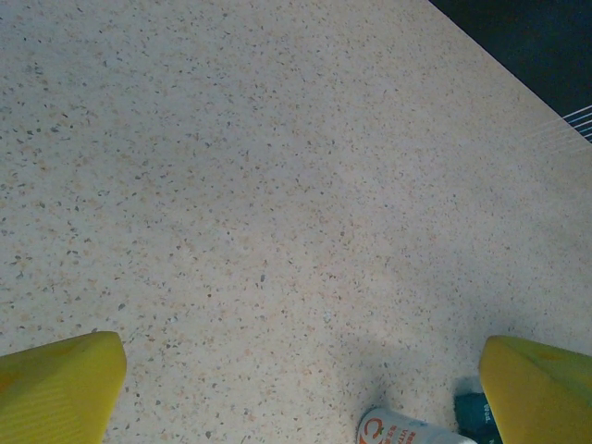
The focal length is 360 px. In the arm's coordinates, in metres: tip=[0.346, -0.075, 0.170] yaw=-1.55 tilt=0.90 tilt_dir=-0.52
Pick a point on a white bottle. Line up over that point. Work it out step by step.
White bottle: at (383, 425)
Spot straight below the gripper: (163, 332)
Error right in the picture ≈ 0.158 m
Error up in the picture ≈ -0.067 m
Picture right, in the arm's axes = (cos(yaw), sin(yaw)) = (cos(-1.55), sin(-1.55)) = (0.021, -1.000)
Picture up, in the arm's axes = (-sin(yaw), cos(yaw)) = (1.000, 0.021)
Move = error right × picture right + error up × picture up = 0.158 × (0.021, -1.000) + (-0.067) × (1.000, 0.021) = (-0.064, -0.159) m
New position = tip + move = (0.346, -0.075) + (-0.064, -0.159) = (0.282, -0.234) m
Length of the move = √((-0.064)² + (-0.159)²) = 0.171 m
Lined up to begin with (within 0.02 m)? 0.171 ≥ 0.02, so no
